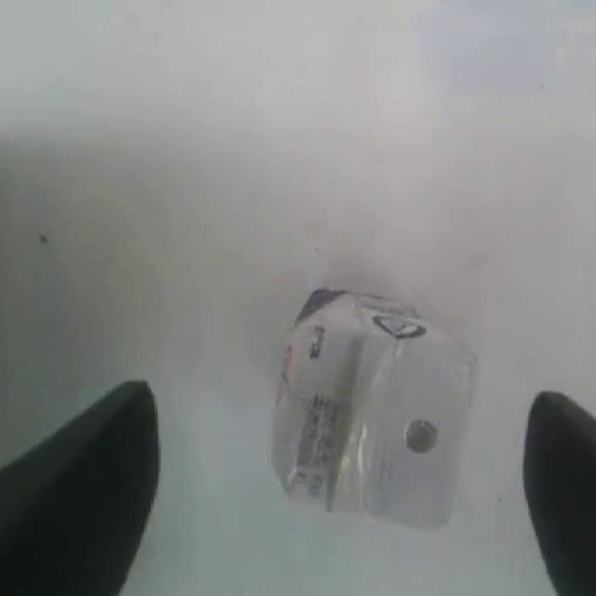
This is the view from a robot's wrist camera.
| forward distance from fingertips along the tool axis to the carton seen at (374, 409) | 1 in |
